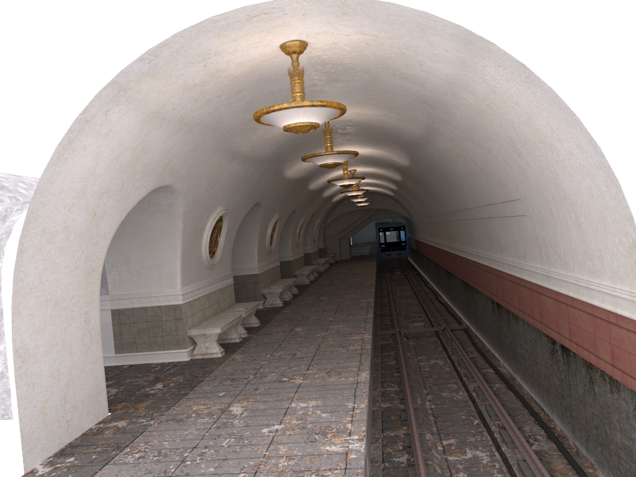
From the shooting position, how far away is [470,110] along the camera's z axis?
262 inches

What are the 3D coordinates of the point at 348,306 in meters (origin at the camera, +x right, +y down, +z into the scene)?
(0.77, 1.75, 14.14)

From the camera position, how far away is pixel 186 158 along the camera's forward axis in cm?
786

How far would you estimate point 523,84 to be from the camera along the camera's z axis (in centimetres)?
488

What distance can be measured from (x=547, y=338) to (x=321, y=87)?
4818 mm

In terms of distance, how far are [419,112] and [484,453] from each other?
4.88 meters

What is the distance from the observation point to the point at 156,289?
946cm

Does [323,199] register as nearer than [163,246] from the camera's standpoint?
No

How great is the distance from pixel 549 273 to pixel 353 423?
131 inches

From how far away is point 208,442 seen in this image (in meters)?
5.47

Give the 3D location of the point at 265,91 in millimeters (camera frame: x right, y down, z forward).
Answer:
(-705, -1973, 7400)

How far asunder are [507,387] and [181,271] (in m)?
6.00

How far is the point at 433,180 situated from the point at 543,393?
267 inches

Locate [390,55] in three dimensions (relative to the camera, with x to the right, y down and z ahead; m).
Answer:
(0.80, -2.02, 6.07)

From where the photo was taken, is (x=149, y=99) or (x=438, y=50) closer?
(x=438, y=50)

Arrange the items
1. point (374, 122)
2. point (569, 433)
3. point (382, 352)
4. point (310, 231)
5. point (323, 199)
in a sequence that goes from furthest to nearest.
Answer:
point (310, 231) > point (323, 199) > point (382, 352) > point (374, 122) > point (569, 433)

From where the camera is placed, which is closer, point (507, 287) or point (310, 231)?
point (507, 287)

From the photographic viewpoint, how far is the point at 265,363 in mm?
8681

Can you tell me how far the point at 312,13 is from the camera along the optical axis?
5.10 metres

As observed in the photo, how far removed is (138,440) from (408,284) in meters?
23.4

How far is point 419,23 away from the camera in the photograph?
4915 millimetres

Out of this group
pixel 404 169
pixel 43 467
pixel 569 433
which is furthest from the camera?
pixel 404 169

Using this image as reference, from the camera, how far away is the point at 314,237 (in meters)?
28.5
